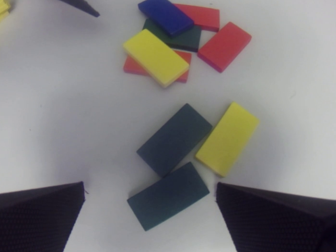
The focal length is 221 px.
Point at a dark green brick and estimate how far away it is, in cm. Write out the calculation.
Position in the image: (169, 195)
Opposite edges: (136, 216), (200, 176)
Apparent size = √((200 - 136)² + (216 - 176)²) = 75 px
Actual size ≈ 4.2 cm
Depth = focal length · actual size / apparent size = 221 · 4.2 / 75 = 12.4 cm
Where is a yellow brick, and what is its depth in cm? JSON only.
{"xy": [228, 138], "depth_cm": 12.2}
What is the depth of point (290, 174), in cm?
11.8
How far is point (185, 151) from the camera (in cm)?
12.2
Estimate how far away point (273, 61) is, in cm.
13.9
